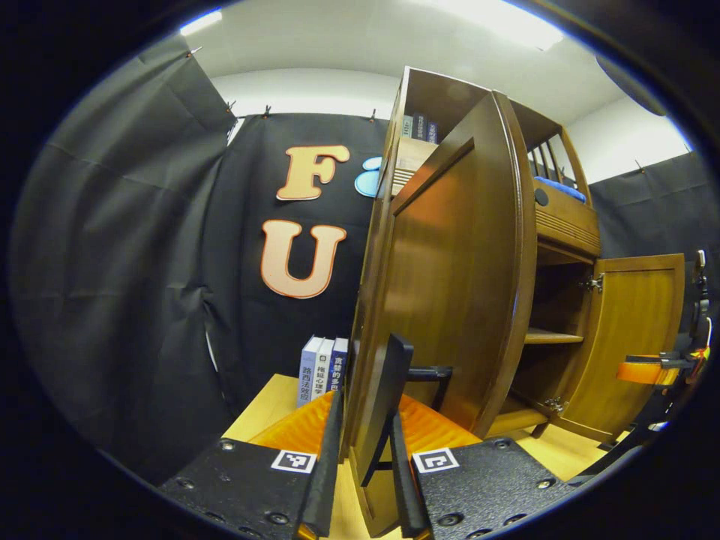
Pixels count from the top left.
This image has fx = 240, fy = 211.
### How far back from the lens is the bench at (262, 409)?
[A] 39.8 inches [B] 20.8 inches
B

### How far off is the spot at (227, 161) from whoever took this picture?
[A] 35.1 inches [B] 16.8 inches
A

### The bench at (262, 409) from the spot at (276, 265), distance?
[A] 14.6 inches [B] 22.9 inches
B

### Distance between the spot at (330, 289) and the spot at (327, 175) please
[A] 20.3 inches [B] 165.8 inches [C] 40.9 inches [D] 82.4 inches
A

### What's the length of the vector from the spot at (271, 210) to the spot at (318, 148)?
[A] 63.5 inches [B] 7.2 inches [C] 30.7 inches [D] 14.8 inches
D

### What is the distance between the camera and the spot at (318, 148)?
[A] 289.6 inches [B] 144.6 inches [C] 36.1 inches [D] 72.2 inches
C

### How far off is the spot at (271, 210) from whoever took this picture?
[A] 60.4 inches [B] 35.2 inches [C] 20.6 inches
B

